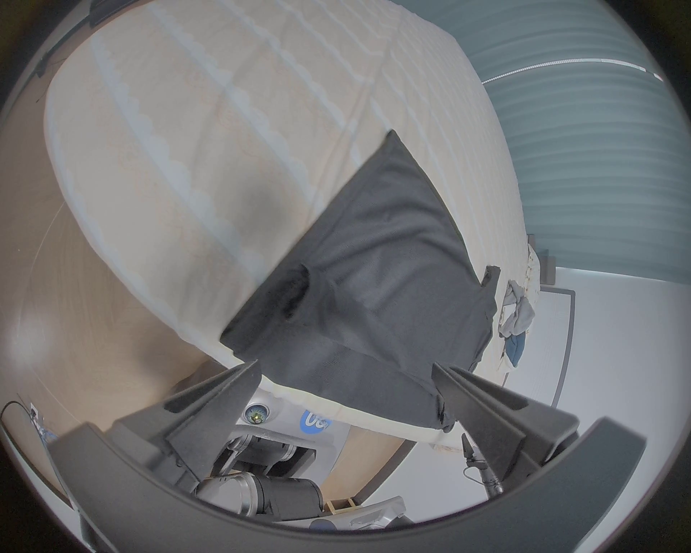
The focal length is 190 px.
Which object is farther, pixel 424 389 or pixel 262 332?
pixel 424 389

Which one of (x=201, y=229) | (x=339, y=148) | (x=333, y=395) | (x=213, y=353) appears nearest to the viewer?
(x=201, y=229)

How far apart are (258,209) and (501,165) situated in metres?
0.89

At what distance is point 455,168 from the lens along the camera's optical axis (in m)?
0.29

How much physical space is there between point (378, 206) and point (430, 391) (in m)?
0.34

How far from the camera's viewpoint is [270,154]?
0.413 feet

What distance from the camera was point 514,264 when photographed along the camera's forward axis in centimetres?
68.9

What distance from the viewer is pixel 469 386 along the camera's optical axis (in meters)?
0.06

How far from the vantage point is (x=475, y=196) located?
345 millimetres

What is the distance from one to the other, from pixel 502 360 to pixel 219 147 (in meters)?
1.29

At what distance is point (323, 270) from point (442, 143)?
31.3 cm

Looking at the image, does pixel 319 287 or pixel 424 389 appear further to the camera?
pixel 424 389

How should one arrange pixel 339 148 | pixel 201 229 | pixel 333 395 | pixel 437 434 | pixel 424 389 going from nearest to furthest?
pixel 201 229 < pixel 339 148 < pixel 333 395 < pixel 424 389 < pixel 437 434

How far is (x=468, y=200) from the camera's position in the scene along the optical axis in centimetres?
32.2

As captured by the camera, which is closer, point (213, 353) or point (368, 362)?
point (213, 353)

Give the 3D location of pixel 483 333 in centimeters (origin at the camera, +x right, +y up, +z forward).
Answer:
(40.8, -16.8, 45.6)

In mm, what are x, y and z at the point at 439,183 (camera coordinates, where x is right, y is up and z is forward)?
(151, 146, 255)

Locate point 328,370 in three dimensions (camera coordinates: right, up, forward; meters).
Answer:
(-0.016, -0.092, 0.170)

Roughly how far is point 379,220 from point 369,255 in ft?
0.13

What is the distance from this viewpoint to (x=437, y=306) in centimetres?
27.0

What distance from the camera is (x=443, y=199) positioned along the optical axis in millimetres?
262

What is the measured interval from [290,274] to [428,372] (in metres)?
0.29

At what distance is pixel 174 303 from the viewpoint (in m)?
0.10
